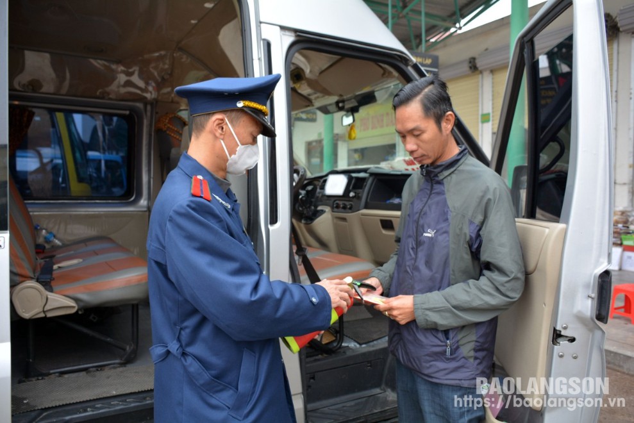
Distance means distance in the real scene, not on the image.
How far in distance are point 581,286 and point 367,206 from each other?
283cm

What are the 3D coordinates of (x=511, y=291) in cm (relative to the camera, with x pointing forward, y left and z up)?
(157, -67, -28)

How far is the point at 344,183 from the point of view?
483cm

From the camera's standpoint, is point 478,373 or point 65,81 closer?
point 478,373

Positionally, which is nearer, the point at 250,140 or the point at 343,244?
the point at 250,140

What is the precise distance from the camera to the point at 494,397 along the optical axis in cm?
181

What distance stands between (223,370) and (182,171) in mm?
621

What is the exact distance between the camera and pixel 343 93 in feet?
11.8

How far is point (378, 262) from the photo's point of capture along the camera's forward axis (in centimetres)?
446

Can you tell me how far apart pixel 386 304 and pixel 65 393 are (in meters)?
1.71

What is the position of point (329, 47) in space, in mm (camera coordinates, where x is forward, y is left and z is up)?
(2213, -59, 798)

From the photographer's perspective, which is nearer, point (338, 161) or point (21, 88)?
point (21, 88)

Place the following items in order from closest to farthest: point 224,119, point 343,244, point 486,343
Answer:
point 224,119
point 486,343
point 343,244

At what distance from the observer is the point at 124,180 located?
186 inches

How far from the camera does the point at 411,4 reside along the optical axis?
33.1 feet

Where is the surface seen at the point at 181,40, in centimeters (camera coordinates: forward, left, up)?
(371, 110, 140)

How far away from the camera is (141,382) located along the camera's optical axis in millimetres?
2484

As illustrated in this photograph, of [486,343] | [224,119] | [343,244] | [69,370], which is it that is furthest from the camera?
[343,244]

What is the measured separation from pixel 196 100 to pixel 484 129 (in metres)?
11.1

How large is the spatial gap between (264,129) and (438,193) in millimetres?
695

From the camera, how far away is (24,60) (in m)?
3.93

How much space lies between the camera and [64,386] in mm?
2357

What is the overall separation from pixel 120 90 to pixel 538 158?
3.91m
